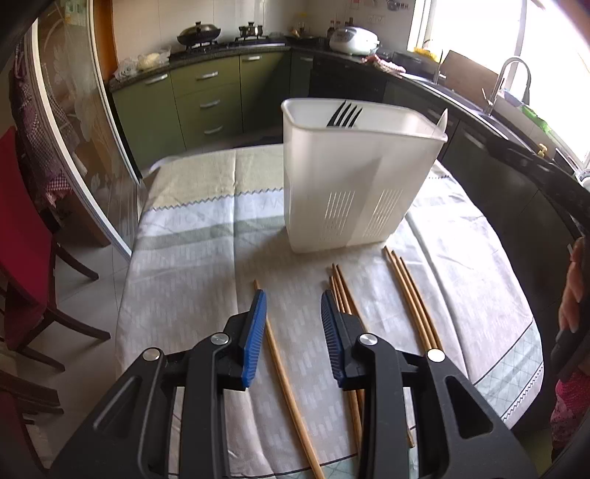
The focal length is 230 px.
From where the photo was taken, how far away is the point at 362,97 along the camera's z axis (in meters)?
0.979

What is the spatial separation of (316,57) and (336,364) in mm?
1560

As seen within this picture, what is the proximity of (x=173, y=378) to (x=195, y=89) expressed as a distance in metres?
1.633

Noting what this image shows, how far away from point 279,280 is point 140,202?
57.76 inches

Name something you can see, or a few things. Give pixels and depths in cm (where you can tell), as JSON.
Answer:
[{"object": "white slotted utensil holder", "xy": [354, 192], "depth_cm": 19.1}, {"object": "black fork", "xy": [345, 114], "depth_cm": 18.5}, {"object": "clear spoon", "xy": [443, 120]}, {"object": "tablecloth", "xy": [192, 265], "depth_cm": 24.9}]

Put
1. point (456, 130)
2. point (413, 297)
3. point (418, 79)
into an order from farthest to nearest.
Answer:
point (418, 79), point (456, 130), point (413, 297)

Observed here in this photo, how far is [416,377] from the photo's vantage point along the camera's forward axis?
0.210 feet

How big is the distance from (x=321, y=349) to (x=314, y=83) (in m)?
1.541

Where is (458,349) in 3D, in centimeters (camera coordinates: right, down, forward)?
(19.7, 12.9, 19.4)

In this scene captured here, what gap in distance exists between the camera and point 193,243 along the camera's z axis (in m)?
0.267

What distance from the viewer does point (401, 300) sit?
9.21 inches

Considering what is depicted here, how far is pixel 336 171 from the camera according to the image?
168 millimetres

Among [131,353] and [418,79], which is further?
[418,79]

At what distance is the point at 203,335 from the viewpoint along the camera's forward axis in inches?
7.97

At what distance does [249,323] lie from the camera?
0.300ft

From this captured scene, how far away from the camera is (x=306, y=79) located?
1272 mm

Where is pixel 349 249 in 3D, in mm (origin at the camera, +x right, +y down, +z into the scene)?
(68, 10, 272)

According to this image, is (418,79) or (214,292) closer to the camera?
(214,292)
